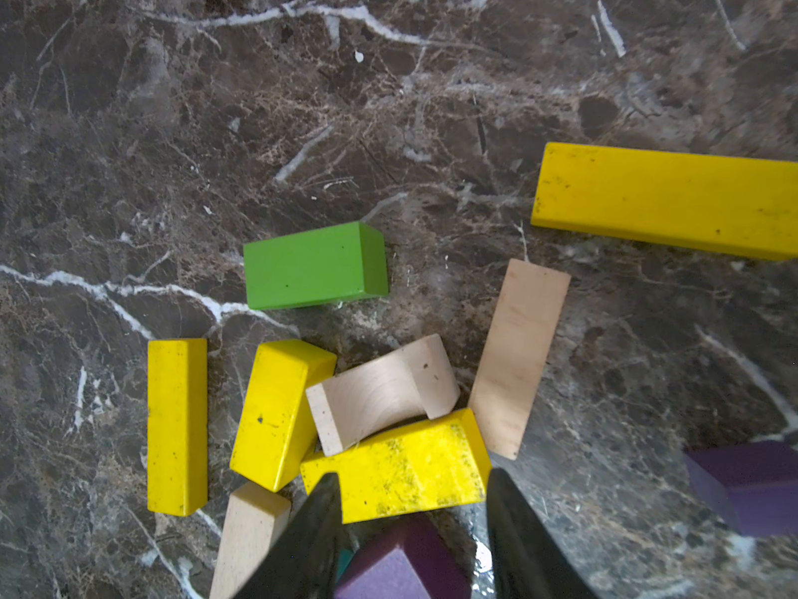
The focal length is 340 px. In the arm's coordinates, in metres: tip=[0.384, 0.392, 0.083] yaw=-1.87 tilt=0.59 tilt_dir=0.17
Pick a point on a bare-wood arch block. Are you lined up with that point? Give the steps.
Bare-wood arch block: at (383, 394)
Going straight down, the gripper lands at: (444, 440)
Offset right in the picture ≈ -0.032 m
Offset up in the picture ≈ 0.012 m
Picture right, in the arm's axes = (cos(yaw), sin(yaw)) = (cos(-1.87), sin(-1.87)) = (-0.295, -0.956)
Picture up, in the arm's axes = (-sin(yaw), cos(yaw)) = (0.956, -0.295)
Move = offset right × picture right + offset up × picture up = -0.032 × (-0.295, -0.956) + 0.012 × (0.956, -0.295) = (0.021, 0.027) m
Goal = tip + move = (0.384, 0.392) + (0.021, 0.027) = (0.405, 0.419) m
Length of the move = √(0.021² + 0.027²) = 0.034 m
Lined up (within 0.02 m)? 0.034 ≥ 0.02, so no
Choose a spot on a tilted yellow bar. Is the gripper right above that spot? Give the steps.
Tilted yellow bar: at (397, 467)
Going straight down, the gripper lands at: (444, 440)
Offset right in the picture ≈ -0.022 m
Offset up in the picture ≈ -0.014 m
Picture right, in the arm's axes = (cos(yaw), sin(yaw)) = (cos(-1.87), sin(-1.87)) = (-0.295, -0.956)
Picture up, in the arm's axes = (-sin(yaw), cos(yaw)) = (0.956, -0.295)
Move = offset right × picture right + offset up × picture up = -0.022 × (-0.295, -0.956) + (-0.014) × (0.956, -0.295) = (-0.007, 0.025) m
Goal = tip + move = (0.384, 0.392) + (-0.007, 0.025) = (0.377, 0.417) m
Length of the move = √((-0.007)² + 0.025²) = 0.026 m
Lined up (within 0.02 m)? 0.026 ≥ 0.02, so no
